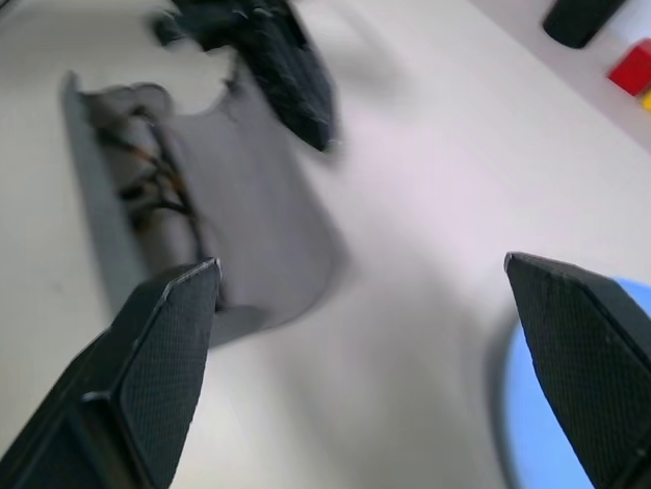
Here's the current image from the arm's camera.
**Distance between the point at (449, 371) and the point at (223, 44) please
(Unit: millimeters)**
207

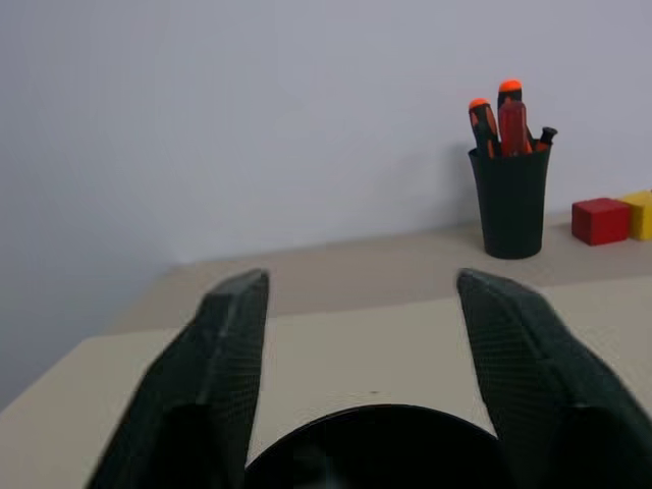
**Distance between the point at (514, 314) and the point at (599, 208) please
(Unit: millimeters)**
481

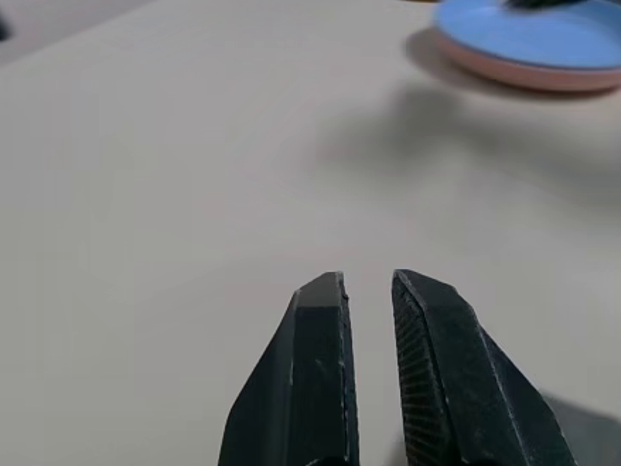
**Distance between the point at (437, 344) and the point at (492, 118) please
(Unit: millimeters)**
359

